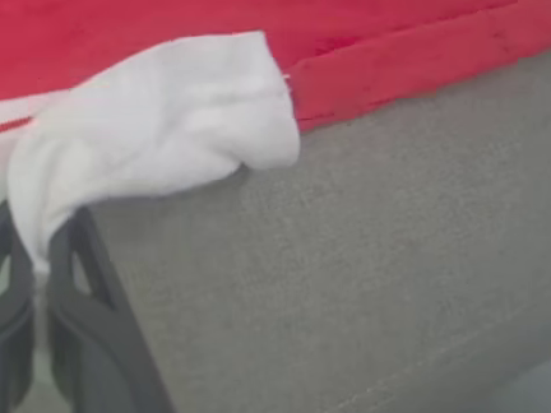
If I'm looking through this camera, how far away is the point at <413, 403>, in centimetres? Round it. roughly 25 cm
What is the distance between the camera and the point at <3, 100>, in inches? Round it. roughly 7 in
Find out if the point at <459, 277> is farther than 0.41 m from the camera no
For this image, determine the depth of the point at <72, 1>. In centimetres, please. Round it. roughly 21 cm
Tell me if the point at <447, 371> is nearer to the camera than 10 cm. no
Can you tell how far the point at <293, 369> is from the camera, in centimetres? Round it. roughly 22 cm
